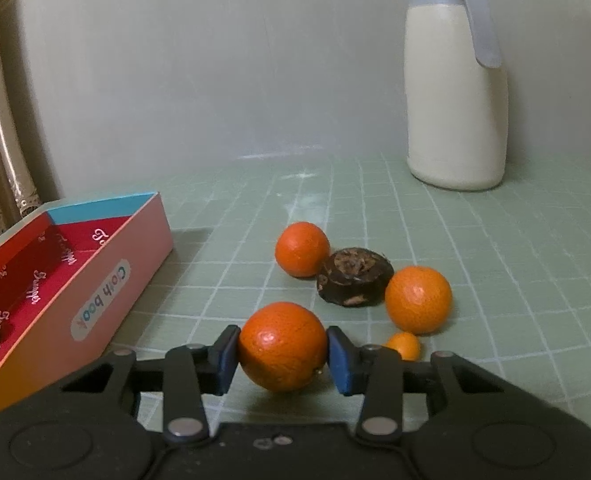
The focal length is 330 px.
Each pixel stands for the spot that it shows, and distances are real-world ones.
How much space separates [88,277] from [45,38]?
0.651 m

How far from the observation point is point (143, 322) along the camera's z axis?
0.213 metres

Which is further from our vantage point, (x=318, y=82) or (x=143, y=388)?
(x=318, y=82)

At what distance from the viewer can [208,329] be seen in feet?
0.663

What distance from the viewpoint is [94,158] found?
564mm

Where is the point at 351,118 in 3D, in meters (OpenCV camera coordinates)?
(0.082, -0.177, 0.452)

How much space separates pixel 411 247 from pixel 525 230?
0.406 ft

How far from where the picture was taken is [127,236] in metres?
0.227

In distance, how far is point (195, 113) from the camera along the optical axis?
489 millimetres

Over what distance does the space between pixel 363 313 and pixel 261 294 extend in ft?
0.240

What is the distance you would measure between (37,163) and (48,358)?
689 millimetres

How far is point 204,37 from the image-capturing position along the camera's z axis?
424 millimetres

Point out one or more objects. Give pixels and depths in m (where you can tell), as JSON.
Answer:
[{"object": "cream jug", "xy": [455, 100], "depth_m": 0.291}, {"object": "green checked tabletop", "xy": [513, 273], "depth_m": 0.209}, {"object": "open box", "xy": [114, 281], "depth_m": 0.207}, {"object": "much smaller orange fruit", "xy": [403, 345]}]

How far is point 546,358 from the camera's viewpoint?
139 millimetres

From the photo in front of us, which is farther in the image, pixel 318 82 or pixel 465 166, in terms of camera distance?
pixel 318 82

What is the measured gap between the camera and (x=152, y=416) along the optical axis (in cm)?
14.3

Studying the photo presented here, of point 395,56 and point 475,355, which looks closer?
point 475,355

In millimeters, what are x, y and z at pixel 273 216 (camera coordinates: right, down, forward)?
(-22, -25, 339)
